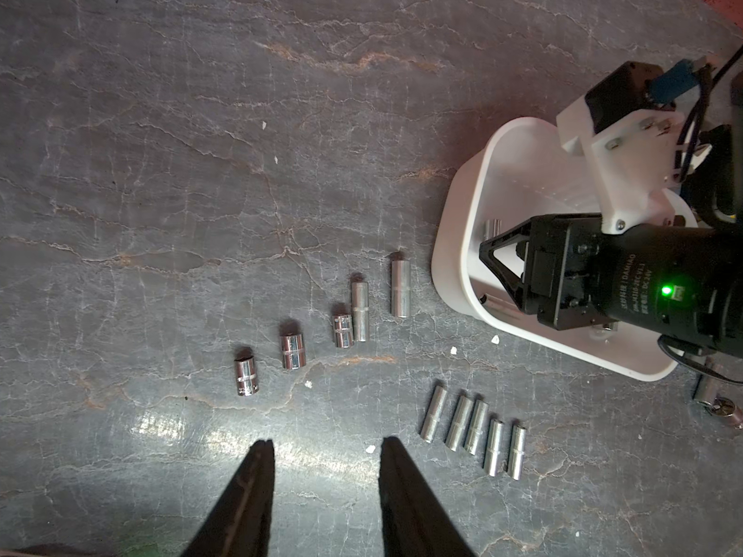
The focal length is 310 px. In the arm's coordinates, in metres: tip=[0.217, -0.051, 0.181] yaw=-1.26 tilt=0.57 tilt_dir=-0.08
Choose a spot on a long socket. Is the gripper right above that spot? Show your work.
Long socket: pixel (464, 407)
Spot straight below the gripper: (277, 352)
Error right in the picture ≈ 0.174 m
Error up in the picture ≈ -0.054 m
Picture right, in the arm's axes = (cos(yaw), sin(yaw)) = (cos(-1.26), sin(-1.26)) = (0.306, -0.952)
Picture up, in the arm's axes = (-sin(yaw), cos(yaw)) = (0.952, 0.306)
Move = error right · picture right + error up · picture up = 0.174 · (0.306, -0.952) + (-0.054) · (0.952, 0.306) = (0.002, -0.182) m
Target = tip + move = (0.217, -0.051) + (0.002, -0.182) = (0.219, -0.233) m
Length of the move = √(0.002² + (-0.182)²) = 0.182 m
Lined up (within 0.02 m)? 0.182 ≥ 0.02, so no
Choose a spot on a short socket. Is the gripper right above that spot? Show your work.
Short socket: pixel (290, 341)
Spot straight below the gripper: (277, 352)
Error right in the picture ≈ 0.010 m
Error up in the picture ≈ 0.011 m
Picture right, in the arm's axes = (cos(yaw), sin(yaw)) = (cos(-1.26), sin(-1.26)) = (0.306, -0.952)
Picture up, in the arm's axes = (-sin(yaw), cos(yaw)) = (0.952, 0.306)
Move = error right · picture right + error up · picture up = 0.010 · (0.306, -0.952) + 0.011 · (0.952, 0.306) = (0.014, -0.006) m
Target = tip + move = (0.217, -0.051) + (0.014, -0.006) = (0.231, -0.057) m
Length of the move = √(0.014² + (-0.006)²) = 0.015 m
Lined up (within 0.02 m)? 0.015 < 0.02, so yes
